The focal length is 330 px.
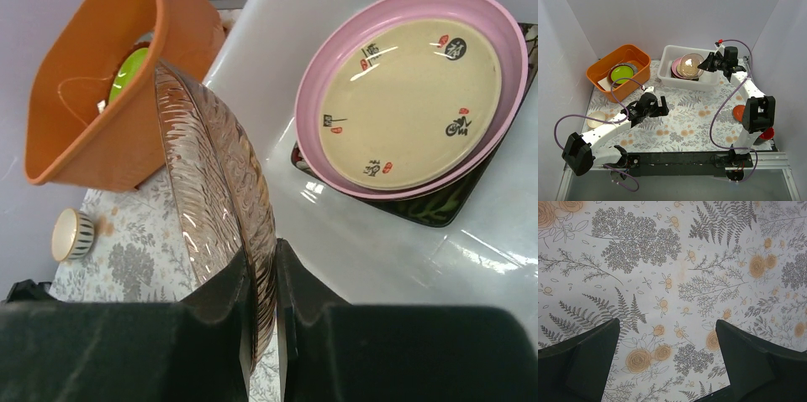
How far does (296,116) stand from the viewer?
13.74 inches

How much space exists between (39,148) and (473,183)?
2.149 feet

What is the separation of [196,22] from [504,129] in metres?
0.386

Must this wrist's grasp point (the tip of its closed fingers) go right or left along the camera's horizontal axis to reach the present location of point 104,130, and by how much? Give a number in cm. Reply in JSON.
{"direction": "left", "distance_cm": 21.5}

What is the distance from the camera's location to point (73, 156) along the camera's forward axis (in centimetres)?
45.8

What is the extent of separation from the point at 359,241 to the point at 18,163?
71.5cm

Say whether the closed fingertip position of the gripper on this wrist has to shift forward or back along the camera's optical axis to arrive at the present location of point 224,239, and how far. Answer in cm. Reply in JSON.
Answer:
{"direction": "forward", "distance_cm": 5.3}

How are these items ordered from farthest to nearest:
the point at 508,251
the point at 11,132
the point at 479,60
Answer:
the point at 11,132
the point at 508,251
the point at 479,60

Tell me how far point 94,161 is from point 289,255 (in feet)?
1.522

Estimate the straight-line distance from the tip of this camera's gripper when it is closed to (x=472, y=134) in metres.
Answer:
0.197

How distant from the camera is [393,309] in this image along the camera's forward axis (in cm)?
3.4

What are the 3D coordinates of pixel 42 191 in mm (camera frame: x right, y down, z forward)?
(-509, -28, 733)

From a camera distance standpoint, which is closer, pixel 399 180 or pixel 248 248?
pixel 248 248

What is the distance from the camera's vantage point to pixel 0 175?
2.199 feet

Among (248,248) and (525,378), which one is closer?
(525,378)

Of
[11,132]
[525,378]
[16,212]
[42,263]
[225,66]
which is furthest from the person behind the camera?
[42,263]

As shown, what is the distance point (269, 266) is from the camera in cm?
12.1

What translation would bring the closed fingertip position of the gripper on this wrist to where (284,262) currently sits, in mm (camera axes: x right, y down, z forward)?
(6, 0, -36)

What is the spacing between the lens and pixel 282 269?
4.17 inches

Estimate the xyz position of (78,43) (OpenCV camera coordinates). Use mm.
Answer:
(-346, -293, 592)

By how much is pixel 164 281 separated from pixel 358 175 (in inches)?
14.76

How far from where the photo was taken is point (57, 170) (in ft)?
1.567

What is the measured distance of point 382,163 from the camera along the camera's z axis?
0.953 ft

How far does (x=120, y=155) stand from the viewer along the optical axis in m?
0.496

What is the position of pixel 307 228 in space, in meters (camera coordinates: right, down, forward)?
(0.045, 0.028, 0.397)

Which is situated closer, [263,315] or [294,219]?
[263,315]
